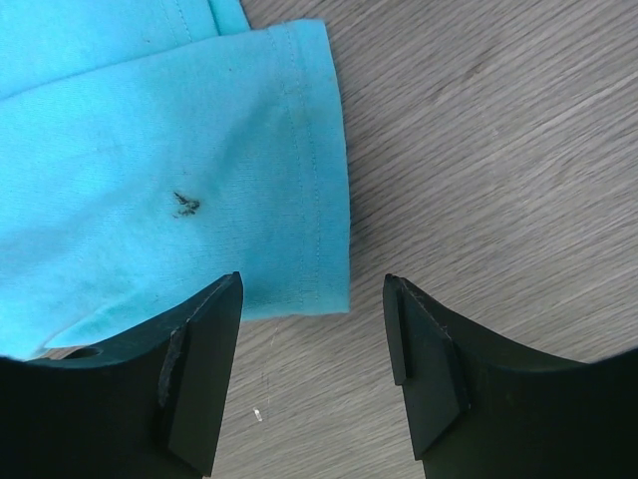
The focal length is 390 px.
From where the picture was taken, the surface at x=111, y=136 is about 155 millimetres away.
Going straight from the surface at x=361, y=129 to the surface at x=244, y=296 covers 85 millimetres.
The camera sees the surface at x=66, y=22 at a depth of 147 millimetres.
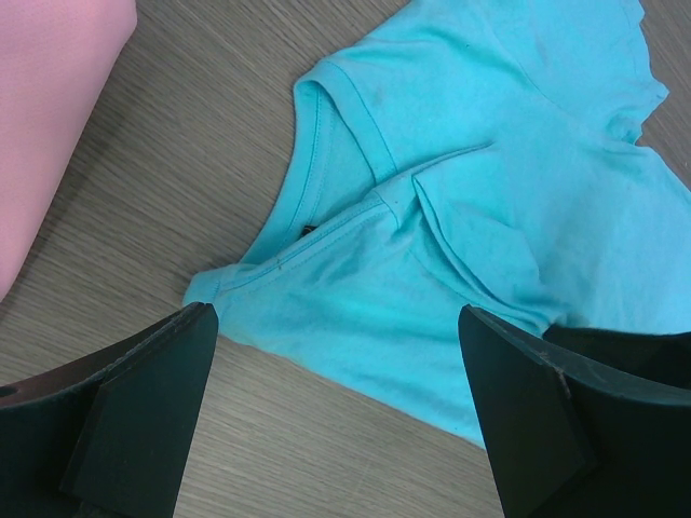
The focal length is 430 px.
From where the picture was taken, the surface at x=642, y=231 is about 370 millimetres away.
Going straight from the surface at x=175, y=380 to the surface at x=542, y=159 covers 301 millimetres.
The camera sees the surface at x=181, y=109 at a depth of 216 millimetres.
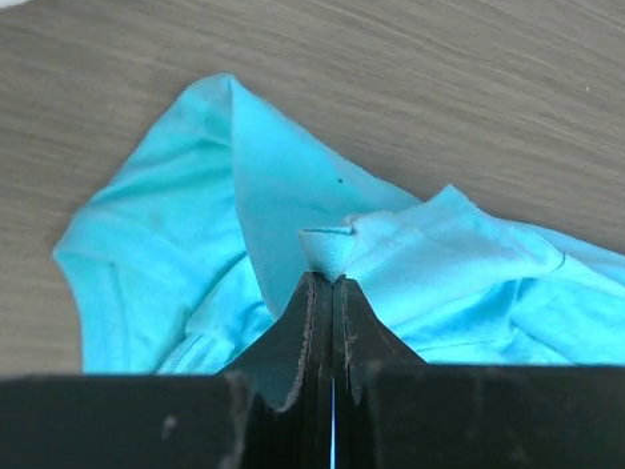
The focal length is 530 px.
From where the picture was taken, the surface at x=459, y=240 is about 290 millimetres away.
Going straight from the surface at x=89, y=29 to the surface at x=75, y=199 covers 86 millimetres.
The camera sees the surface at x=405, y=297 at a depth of 274 millimetres.
